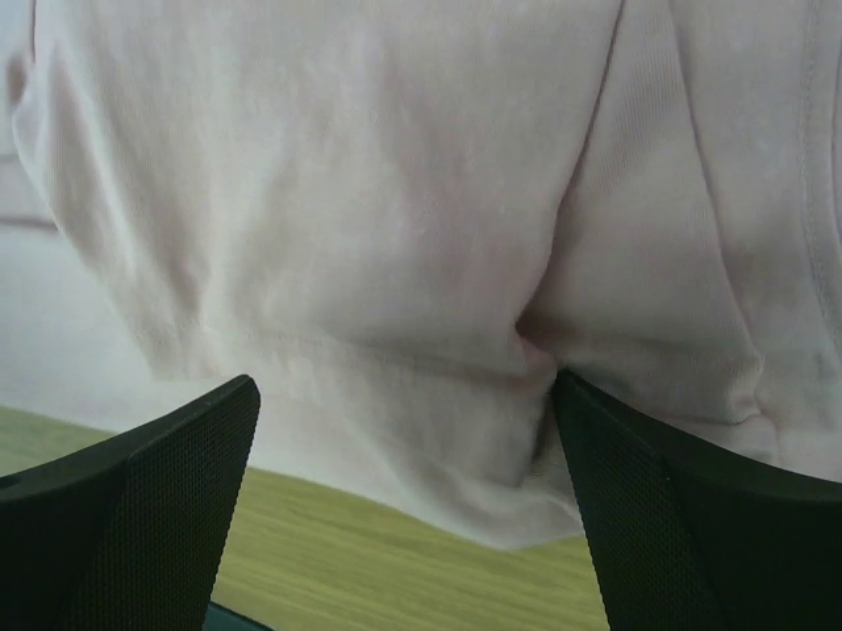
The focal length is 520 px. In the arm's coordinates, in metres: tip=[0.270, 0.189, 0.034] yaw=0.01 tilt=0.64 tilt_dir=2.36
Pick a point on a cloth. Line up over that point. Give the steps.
Cloth: pixel (399, 209)
Going straight down, the gripper lands at: (430, 360)
Error right in the image ≈ -0.010 m
Error up in the image ≈ 0.047 m
Image right, in the arm's axes = (cos(yaw), sin(yaw)) = (cos(0.01), sin(0.01)) = (1.000, 0.010)
Image up, in the arm's axes = (-sin(yaw), cos(yaw)) = (-0.010, 1.000)
Move = error right × image right + error up × image up = -0.010 × (1.000, 0.010) + 0.047 × (-0.010, 1.000) = (-0.010, 0.047) m
Goal = tip + move = (0.270, 0.189) + (-0.010, 0.047) = (0.260, 0.236) m
Length of the move = √((-0.010)² + 0.047²) = 0.048 m
Lined up before the move (within 0.02 m)? 0.048 ≥ 0.02, so no
